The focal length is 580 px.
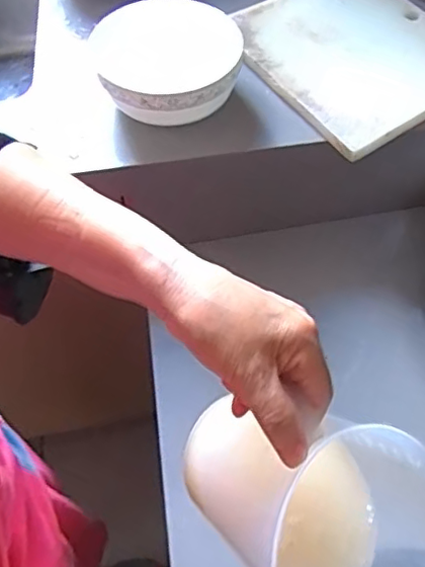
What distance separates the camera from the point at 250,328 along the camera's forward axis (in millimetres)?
315

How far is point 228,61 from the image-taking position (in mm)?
585

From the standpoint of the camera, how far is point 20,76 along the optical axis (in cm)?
96.6

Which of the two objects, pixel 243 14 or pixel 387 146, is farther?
pixel 243 14

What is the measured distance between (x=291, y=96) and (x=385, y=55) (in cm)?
13.1

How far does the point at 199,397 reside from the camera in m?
0.597

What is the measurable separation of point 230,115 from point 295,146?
7.7cm

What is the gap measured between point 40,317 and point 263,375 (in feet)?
1.857

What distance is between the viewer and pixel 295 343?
12.55 inches

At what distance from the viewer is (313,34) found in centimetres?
63.1

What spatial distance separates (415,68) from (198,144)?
0.850ft

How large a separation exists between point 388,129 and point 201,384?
30.7cm

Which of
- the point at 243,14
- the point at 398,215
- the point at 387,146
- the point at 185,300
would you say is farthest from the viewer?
the point at 398,215

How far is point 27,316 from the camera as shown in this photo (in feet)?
1.402

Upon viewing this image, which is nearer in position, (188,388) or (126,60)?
(188,388)

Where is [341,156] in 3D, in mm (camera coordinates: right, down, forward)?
(129, -126, 556)

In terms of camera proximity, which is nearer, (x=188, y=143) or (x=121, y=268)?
(x=121, y=268)

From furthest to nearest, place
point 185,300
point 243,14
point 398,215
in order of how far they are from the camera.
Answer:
1. point 398,215
2. point 243,14
3. point 185,300

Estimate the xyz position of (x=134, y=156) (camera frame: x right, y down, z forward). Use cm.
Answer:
(-7.6, -12.5, 56.2)

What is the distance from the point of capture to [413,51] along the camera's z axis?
24.04 inches

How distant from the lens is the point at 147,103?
0.522 m

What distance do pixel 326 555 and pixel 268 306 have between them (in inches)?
6.89

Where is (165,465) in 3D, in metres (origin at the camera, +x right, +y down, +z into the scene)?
(-0.040, 0.160, 0.592)
